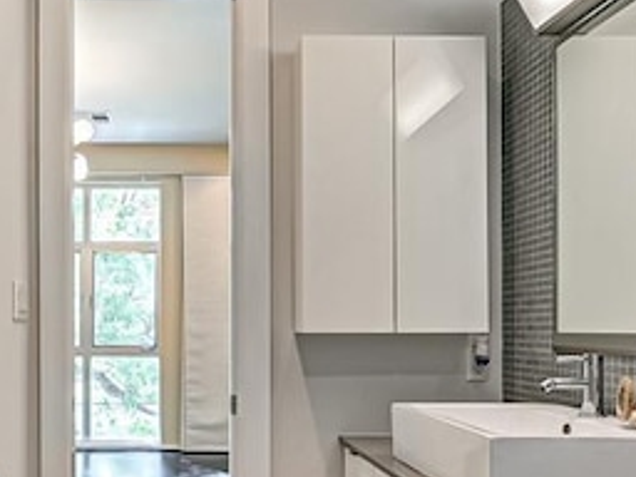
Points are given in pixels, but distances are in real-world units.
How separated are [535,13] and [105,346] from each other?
587cm

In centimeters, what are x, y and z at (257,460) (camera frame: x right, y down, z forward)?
(-19, 69, 298)

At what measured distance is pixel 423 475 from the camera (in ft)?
7.55

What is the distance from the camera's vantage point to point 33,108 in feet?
9.60

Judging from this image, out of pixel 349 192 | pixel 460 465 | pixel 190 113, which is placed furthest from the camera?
pixel 190 113

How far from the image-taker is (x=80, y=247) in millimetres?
7856

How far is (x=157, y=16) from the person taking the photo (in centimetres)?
468

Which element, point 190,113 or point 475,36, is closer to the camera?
point 475,36

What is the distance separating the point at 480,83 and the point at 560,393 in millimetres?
951

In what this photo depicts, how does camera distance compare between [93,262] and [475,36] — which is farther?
[93,262]

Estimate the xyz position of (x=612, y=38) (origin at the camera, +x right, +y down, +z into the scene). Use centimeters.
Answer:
(70, -48, 250)

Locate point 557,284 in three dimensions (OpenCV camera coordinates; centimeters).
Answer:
(64, 13, 277)

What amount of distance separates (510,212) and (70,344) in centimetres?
143

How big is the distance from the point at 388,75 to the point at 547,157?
52cm

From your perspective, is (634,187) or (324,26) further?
(324,26)

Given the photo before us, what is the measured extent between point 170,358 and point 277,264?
16.9 feet

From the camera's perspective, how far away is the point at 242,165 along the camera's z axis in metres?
3.02

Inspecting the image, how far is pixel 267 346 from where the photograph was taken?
3000 mm

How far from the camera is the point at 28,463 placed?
281 centimetres

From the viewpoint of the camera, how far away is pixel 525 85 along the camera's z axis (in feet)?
9.89

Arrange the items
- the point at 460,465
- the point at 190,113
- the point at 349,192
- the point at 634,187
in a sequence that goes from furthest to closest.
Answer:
the point at 190,113 > the point at 349,192 > the point at 634,187 > the point at 460,465

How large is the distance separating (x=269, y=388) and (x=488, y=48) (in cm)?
128

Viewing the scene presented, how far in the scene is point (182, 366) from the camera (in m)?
7.92
